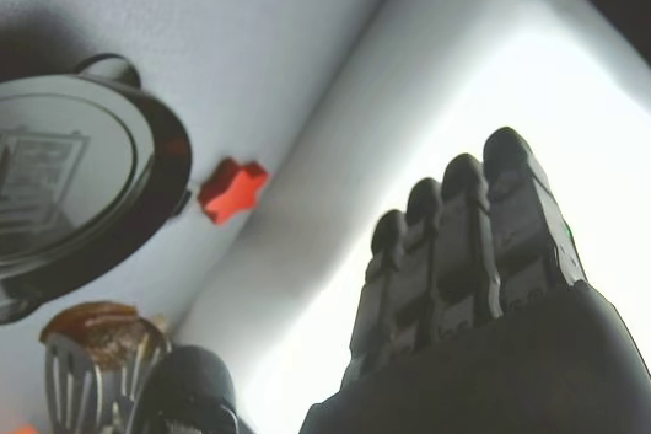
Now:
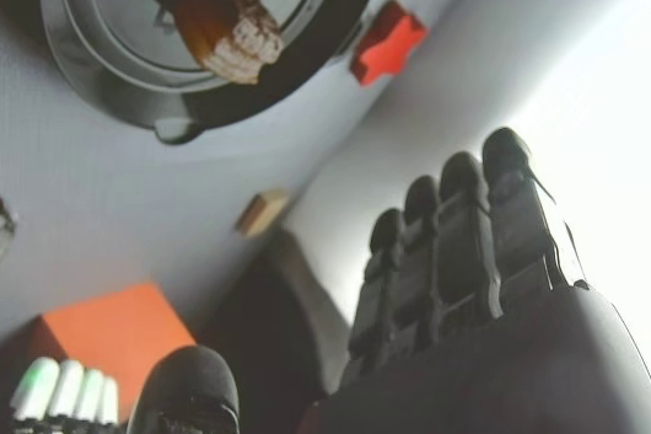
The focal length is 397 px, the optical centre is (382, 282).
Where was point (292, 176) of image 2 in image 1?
[172, 301]
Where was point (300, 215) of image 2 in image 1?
[191, 331]
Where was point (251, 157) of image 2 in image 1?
[116, 299]
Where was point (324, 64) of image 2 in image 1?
[163, 224]
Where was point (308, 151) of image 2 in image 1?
[183, 279]
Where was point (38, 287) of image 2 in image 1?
out of view
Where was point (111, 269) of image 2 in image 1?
out of view
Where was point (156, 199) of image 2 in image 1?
[14, 356]
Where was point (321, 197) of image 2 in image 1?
[208, 313]
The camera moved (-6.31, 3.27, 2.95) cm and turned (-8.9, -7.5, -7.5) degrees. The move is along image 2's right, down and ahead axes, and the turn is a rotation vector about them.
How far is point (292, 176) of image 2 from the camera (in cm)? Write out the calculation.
In image 1: (172, 301)
Lens distortion: small
Without the rotation = (172, 301) rotated by (8.9, 7.5, 7.5) degrees = (236, 217)
Parallax in x = 236 - 292 = -56 px
Pixels from centre = 236 - 382 = -146 px
Depth = (focal length * move right - pixels from centre * move ahead) / parallax = (397 * (-6.31) - (-146) * 2.95) / (-56) = (-2505.07 - (-430.7)) / (-56) = -2074.37 / (-56) = 37.0 cm
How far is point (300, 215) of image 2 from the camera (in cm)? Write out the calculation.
In image 1: (191, 331)
Lens distortion: small
Without the rotation = (191, 331) rotated by (8.9, 7.5, 7.5) degrees = (251, 248)
Parallax in x = 251 - 300 = -49 px
Pixels from centre = 251 - 382 = -131 px
Depth = (focal length * move right - pixels from centre * move ahead) / parallax = (397 * (-6.31) - (-131) * 2.95) / (-49) = (-2505.07 - (-386.45)) / (-49) = -2118.62 / (-49) = 43.2 cm
